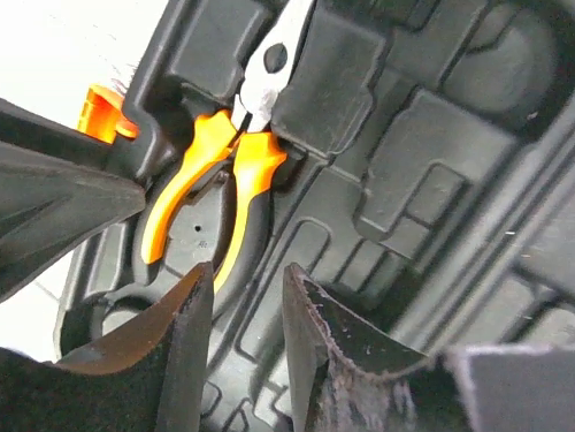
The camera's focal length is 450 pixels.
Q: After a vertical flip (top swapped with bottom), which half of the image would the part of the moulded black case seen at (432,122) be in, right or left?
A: right
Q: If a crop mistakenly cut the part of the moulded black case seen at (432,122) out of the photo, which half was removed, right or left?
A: right
